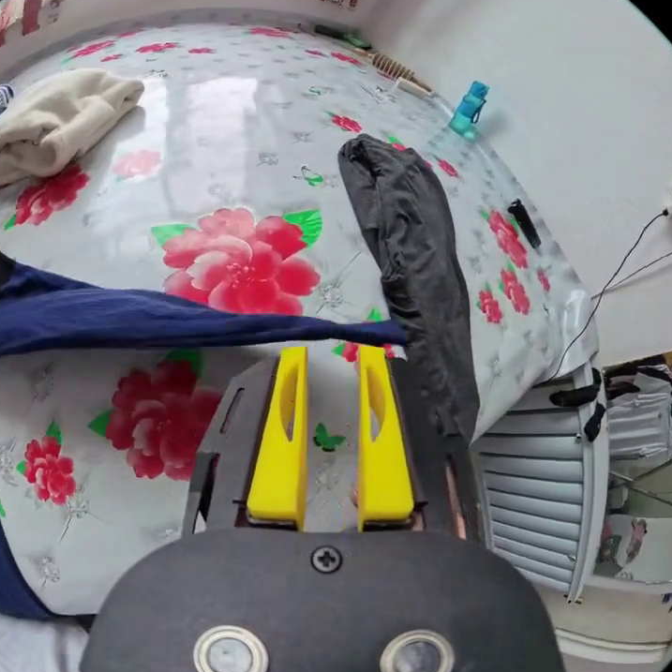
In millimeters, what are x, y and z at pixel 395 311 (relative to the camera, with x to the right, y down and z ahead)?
(93, -38, 402)

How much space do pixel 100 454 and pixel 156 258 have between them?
25.0cm

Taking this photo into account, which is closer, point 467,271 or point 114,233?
point 114,233

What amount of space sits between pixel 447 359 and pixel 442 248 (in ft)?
0.730

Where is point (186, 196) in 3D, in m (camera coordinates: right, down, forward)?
(-0.221, -0.216, 0.329)

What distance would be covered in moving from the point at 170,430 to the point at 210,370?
8.3 centimetres

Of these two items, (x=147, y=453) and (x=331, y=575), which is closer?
(x=331, y=575)

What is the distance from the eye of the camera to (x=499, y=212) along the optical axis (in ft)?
2.446

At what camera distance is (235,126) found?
0.409m

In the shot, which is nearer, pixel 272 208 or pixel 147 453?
pixel 147 453

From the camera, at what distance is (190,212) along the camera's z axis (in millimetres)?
325

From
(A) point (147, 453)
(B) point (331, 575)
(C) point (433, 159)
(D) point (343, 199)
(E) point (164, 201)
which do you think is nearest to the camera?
(B) point (331, 575)

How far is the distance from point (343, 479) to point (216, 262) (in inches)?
12.84

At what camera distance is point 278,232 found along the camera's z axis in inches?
14.62

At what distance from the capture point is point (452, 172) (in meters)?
0.685

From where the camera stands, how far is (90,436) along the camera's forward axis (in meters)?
0.197

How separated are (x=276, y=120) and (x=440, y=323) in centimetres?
54.0

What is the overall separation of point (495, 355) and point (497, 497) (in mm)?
1147

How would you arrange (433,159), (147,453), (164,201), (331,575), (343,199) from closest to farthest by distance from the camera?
(331,575) → (147,453) → (164,201) → (343,199) → (433,159)

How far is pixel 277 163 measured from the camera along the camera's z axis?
0.416 metres

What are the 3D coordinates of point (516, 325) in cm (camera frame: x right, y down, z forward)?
(45.9, -3.3, 58.2)

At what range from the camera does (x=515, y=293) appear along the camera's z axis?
624 mm

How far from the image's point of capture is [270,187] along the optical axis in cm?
39.2
